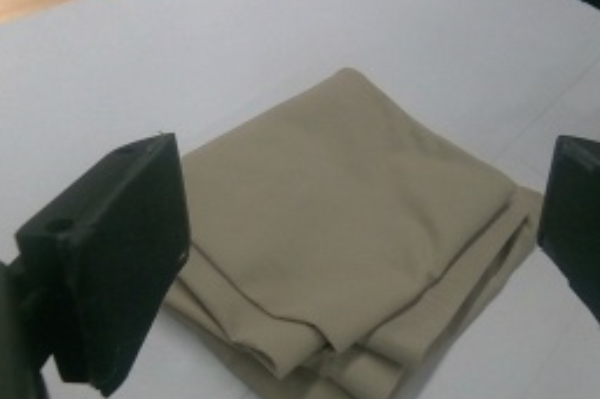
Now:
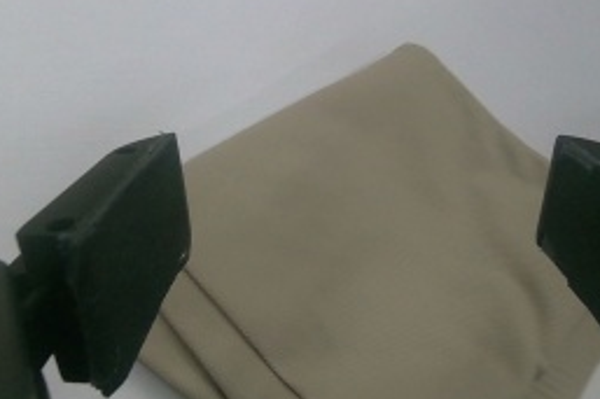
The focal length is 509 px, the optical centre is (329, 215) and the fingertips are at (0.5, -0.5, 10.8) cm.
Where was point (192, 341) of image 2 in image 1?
[187, 281]
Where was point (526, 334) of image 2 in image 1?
[424, 255]
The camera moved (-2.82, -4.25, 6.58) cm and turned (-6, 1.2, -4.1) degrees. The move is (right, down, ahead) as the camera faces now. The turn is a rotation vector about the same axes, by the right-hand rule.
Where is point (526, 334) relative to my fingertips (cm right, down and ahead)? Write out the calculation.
Same point in image 1: (424, 255)
Lens distortion: small
With the camera's turn undone = (424, 255) rotated by (6, -1.2, 4.1) degrees = (412, 208)
Shift in y = 208 - 334 = -126 px
Pixels from centre = 208 - 215 = -7 px
Depth = (focal length × move down - pixels from centre × move ahead) / shift = (509 × (-4.25) - (-7) × 6.58) / (-126) = (-2163.25 - (-46.06)) / (-126) = -2117.19 / (-126) = 16.8 cm
Right of the camera = (x - centre x) × depth / focal length = (526 - 329) × 16.8 / 509 = 6.5 cm
Down from the camera = (y - centre y) × depth / focal length = (334 - 215) × 16.8 / 509 = 3.9 cm
Offset = (right, down, depth) - fingertips = (6.5, 3.9, 16.8) - (0.5, -0.5, 10.8) = (6.0, 4.4, 6.0) cm
Between the fingers? no
